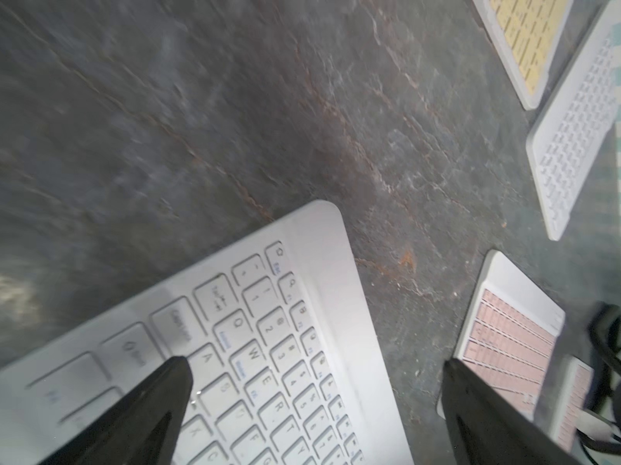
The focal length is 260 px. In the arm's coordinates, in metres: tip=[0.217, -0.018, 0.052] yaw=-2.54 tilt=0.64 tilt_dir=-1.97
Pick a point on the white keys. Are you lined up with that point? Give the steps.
White keys: at (272, 326)
Spot straight below the gripper: (268, 323)
Gap right in the picture ≈ 0.001 m
Gap up in the picture ≈ -0.002 m
Picture right, in the arm's axes = (cos(yaw), sin(yaw)) = (cos(-2.54), sin(-2.54)) = (-0.824, -0.566)
Picture up, in the arm's axes = (-sin(yaw), cos(yaw)) = (0.566, -0.824)
Move = gap right * picture right + gap up * picture up = 0.001 * (-0.824, -0.566) + (-0.002) * (0.566, -0.824) = (-0.002, 0.001) m
Target = tip + move = (0.217, -0.018) + (-0.002, 0.001) = (0.215, -0.017) m
Distance to move = sqrt((-0.002)^2 + 0.001^2) = 0.002 m
Lined up (within 0.02 m)? 0.002 < 0.02, so yes
